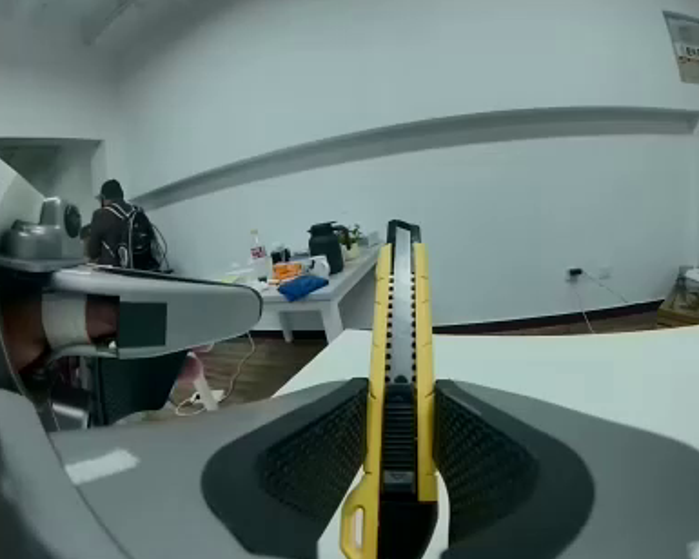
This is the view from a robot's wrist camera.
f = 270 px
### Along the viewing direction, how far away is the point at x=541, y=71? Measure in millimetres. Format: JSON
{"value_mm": 1052}

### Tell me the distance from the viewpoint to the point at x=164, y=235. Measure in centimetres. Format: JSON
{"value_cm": 269.4}

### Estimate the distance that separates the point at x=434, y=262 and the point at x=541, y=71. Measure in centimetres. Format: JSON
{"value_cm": 137.9}

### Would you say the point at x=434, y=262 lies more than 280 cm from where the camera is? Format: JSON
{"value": false}

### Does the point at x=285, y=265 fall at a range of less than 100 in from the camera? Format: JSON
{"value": true}

